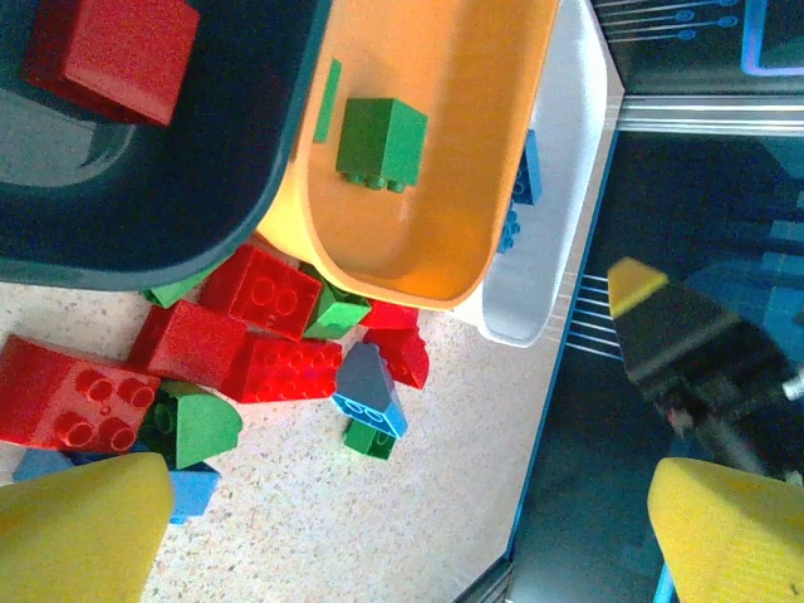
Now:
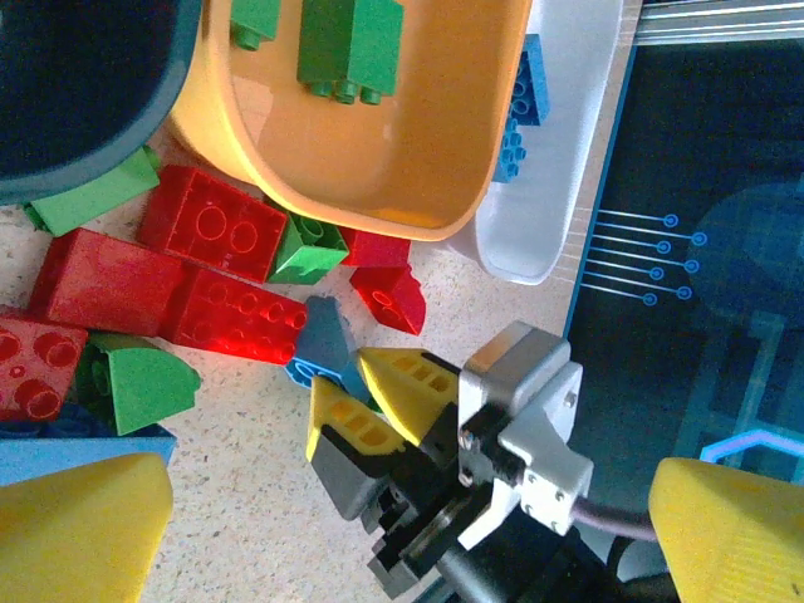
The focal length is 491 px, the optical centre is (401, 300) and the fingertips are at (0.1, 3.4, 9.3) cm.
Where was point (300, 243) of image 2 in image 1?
[332, 300]
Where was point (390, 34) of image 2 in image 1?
[415, 137]
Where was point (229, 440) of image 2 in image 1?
[251, 479]
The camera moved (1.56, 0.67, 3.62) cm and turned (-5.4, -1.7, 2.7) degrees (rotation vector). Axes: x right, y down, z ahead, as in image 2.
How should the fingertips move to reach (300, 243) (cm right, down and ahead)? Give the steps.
Match in image 1: (332, 300)
Lens distortion: small
Corrected for the turn = (332, 300) rotated by (5.4, 1.7, -2.7) degrees = (346, 257)
Shift in x = 346 - 300 = 46 px
Pixels from centre = 346 - 401 = -55 px
Depth = (focal length * move right - pixels from centre * move ahead) / shift = (491 * 1.56 - (-55) * 3.62) / 46 = (765.96 - (-199.1)) / 46 = 965.06 / 46 = 21.0 cm
Right of the camera = (x - centre x) * depth / focal length = (300 - 401) * 21.0 / 491 = -4.3 cm
Down from the camera = (y - centre y) * depth / focal length = (243 - 300) * 21.0 / 491 = -2.4 cm
From the fingertips = (right, down, depth) - fingertips = (-4.3, -2.4, 21.0) - (0.1, 3.4, 9.3) = (-4.4, -5.8, 11.7) cm
Would closing now pinch that exact spot? no
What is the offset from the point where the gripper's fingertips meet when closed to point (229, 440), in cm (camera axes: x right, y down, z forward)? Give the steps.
Match in image 1: (251, 479)
Lens distortion: small
Corrected for the turn = (251, 479) rotated by (5.4, 1.7, -2.7) degrees = (278, 433)
Shift in x = 278 - 229 = 49 px
Pixels from centre = 278 - 401 = -123 px
Depth = (focal length * move right - pixels from centre * move ahead) / shift = (491 * 1.56 - (-123) * 3.62) / 49 = (765.96 - (-445.26)) / 49 = 1211.22 / 49 = 24.7 cm
Right of the camera ≈ -8.8 cm
Down from the camera ≈ 7.1 cm
From the fingertips = (right, down, depth) - fingertips = (-8.8, 7.1, 24.7) - (0.1, 3.4, 9.3) = (-8.9, 3.7, 15.4) cm
Would closing now pinch that exact spot? no
